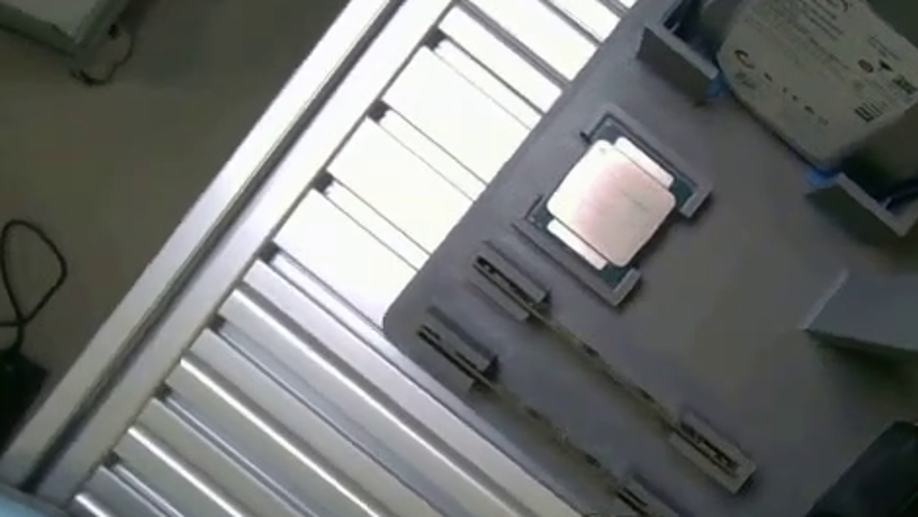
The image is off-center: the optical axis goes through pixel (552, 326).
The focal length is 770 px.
(1) Please state where the hard drive is relative to the camera as three numbers (x, y, z) in centimeters, using axes x right, y down, z forward.
Solution: (9.5, -7.6, 20.6)
(2) Along the camera axes (x right, y down, z forward), how far is the processor chip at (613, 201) from the camera in each direction? Give signed values in centimeters.
Solution: (2.5, -5.1, 31.4)
